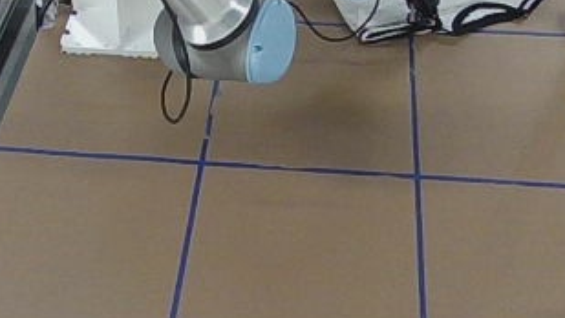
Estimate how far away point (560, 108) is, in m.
1.335
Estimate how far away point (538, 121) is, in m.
1.314
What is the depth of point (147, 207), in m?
1.197
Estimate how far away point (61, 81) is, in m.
1.374
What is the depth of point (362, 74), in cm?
138.9
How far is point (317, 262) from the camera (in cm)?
113.9
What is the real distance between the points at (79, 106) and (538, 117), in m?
0.903
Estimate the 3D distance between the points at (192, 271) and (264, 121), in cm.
34.6
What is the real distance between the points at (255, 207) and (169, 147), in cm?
21.3
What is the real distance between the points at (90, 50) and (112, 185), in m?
0.355
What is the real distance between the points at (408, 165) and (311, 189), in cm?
19.0
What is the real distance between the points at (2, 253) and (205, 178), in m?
0.367
